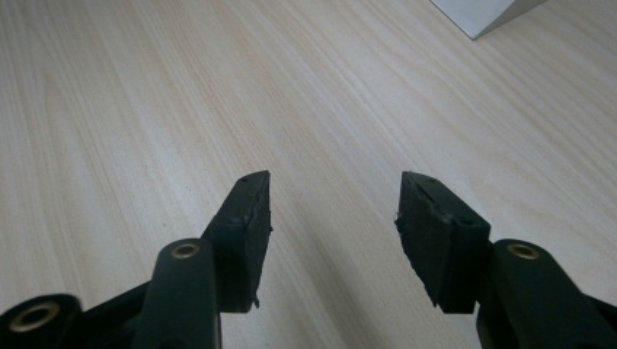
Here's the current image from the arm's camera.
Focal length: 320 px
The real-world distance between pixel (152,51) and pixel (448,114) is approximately 184 millimetres.
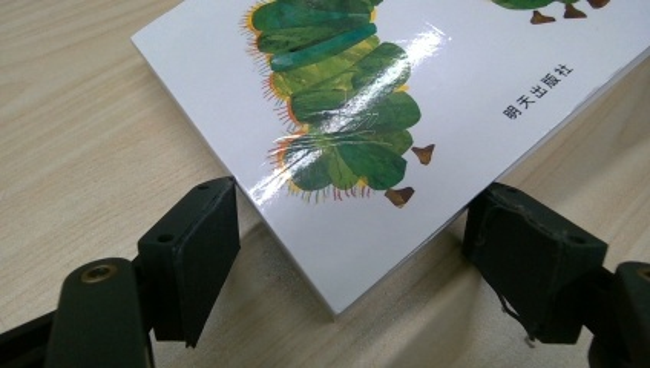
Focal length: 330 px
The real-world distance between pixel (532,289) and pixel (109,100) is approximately 158 millimetres.
